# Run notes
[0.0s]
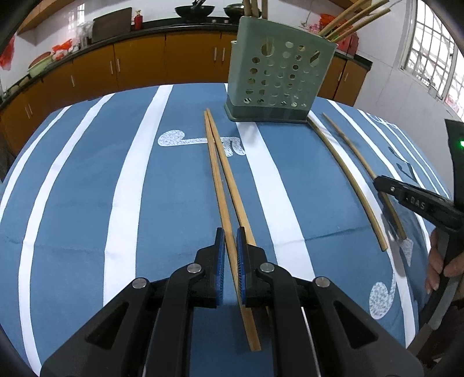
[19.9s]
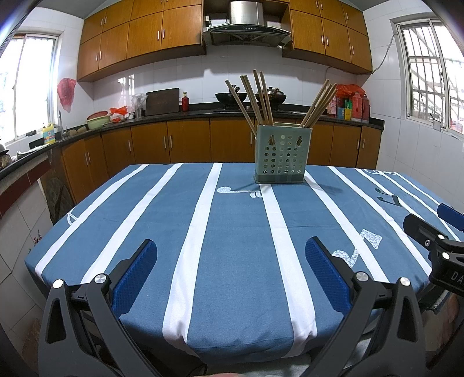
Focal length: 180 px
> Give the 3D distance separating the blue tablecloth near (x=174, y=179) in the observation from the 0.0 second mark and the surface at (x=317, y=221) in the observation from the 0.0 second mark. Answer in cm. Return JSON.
{"result_cm": 13.6}
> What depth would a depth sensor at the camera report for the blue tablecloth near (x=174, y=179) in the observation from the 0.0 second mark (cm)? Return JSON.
{"result_cm": 15.9}
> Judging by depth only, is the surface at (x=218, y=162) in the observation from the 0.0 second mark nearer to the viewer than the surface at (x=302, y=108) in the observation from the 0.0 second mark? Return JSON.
{"result": true}
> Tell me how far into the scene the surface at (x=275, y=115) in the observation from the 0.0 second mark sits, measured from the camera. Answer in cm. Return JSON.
{"result_cm": 23.9}
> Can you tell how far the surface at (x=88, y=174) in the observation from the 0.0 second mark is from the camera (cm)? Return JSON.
{"result_cm": 15.0}
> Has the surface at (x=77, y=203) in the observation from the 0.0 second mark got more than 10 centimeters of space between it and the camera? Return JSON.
{"result": true}
